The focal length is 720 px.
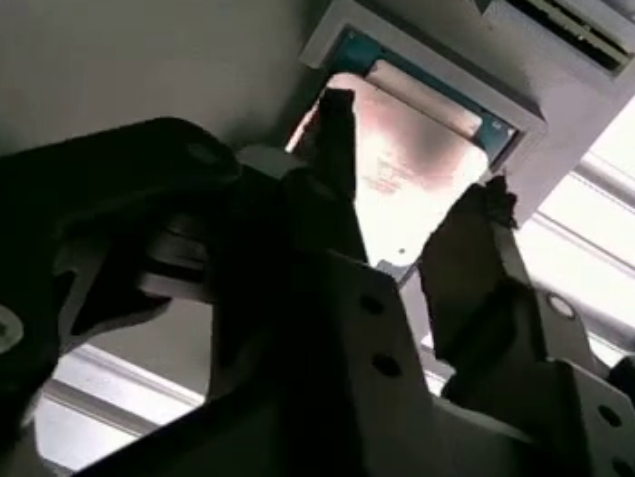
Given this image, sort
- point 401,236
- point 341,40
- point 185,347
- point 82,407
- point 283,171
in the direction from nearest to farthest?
point 283,171
point 341,40
point 401,236
point 185,347
point 82,407

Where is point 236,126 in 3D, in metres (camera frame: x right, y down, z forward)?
(-0.020, -0.029, 0.184)

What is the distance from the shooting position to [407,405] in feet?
0.252

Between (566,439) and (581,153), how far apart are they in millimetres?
109

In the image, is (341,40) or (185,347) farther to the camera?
(185,347)

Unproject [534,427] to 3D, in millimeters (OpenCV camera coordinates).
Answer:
(29, 25, 96)

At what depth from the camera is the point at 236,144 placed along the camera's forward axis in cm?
18.7

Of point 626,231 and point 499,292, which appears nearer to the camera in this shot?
point 499,292

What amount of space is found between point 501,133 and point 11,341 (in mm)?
126

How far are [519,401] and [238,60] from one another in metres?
0.109

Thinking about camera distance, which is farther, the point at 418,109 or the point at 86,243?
the point at 418,109

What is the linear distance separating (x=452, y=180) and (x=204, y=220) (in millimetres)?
81

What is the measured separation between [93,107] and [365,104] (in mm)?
71

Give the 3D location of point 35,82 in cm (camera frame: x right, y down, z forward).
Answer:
(-7.0, -3.9, 18.2)

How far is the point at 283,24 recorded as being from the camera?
6.67 inches

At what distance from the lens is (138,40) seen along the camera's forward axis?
0.174 meters

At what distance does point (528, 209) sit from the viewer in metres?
0.190

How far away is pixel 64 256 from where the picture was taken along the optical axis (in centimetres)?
9.0

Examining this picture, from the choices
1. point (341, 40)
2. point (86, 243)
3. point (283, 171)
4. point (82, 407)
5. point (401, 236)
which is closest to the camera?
point (86, 243)

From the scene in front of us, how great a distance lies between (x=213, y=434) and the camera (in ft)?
0.239

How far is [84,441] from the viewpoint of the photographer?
0.260 metres

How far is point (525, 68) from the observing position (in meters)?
0.169

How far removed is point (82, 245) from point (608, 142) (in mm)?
142
